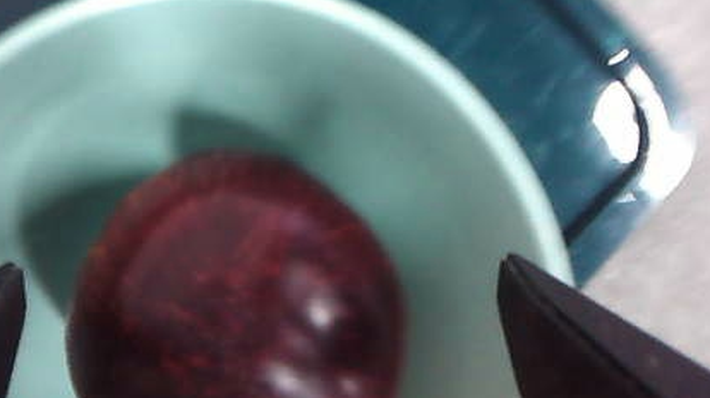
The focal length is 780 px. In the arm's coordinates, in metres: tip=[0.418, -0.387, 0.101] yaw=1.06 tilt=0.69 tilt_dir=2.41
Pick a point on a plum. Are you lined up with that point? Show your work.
Plum: at (239, 325)
Where the gripper would land if it went straight down: (263, 284)
Offset right in the picture ≈ -0.004 m
Offset up in the picture ≈ -0.006 m
Picture right, in the arm's axes = (cos(yaw), sin(yaw)) = (cos(1.06), sin(1.06)) = (0.489, 0.872)
Picture up, in the arm's axes = (-sin(yaw), cos(yaw)) = (-0.872, 0.489)
Move = offset right × picture right + offset up × picture up = -0.004 × (0.489, 0.872) + (-0.006) × (-0.872, 0.489) = (0.003, -0.006) m
Goal = tip + move = (0.418, -0.387) + (0.003, -0.006) = (0.421, -0.393) m
Distance to move = √(0.003² + (-0.006)²) = 0.007 m
Lined up (within 0.02 m)? 0.007 < 0.02, so yes
